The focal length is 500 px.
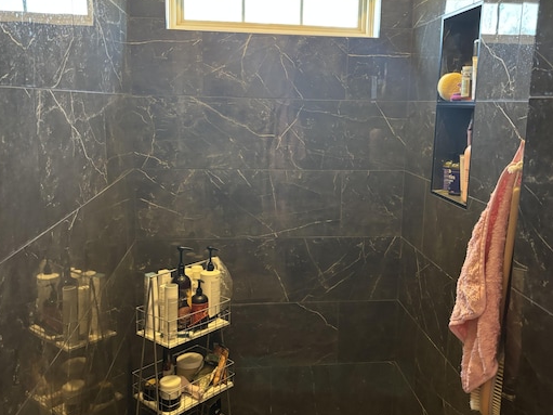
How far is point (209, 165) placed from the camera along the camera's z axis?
2.55 meters

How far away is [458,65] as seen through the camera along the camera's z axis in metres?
2.18

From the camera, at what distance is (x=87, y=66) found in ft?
5.60

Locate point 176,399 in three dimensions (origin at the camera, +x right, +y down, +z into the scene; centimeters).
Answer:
(-44, 86, 227)

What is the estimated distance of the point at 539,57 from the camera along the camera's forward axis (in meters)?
1.06

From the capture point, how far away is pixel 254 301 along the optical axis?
8.85 feet

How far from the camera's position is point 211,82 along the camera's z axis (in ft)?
8.13

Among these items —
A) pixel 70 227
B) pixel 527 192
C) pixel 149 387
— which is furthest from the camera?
pixel 149 387

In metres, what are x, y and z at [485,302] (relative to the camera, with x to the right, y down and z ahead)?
(0.60, 0.27, 1.42)

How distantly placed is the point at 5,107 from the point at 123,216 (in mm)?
1210

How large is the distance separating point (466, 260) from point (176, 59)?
1.68 m

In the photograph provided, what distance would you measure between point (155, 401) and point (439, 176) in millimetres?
1652

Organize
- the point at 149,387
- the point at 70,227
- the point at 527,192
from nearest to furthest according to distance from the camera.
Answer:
the point at 527,192
the point at 70,227
the point at 149,387

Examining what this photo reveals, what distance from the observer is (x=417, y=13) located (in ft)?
8.01

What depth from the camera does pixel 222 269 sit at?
2.46 metres

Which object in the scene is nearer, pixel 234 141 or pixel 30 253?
pixel 30 253

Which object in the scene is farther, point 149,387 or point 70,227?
point 149,387

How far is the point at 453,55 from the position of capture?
7.16 ft

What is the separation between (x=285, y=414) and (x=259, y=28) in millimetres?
2110

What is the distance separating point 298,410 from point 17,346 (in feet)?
6.59

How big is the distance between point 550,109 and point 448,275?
3.90 feet

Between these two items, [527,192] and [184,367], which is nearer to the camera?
[527,192]

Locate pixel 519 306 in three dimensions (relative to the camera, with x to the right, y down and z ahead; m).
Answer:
(0.64, 0.26, 1.28)
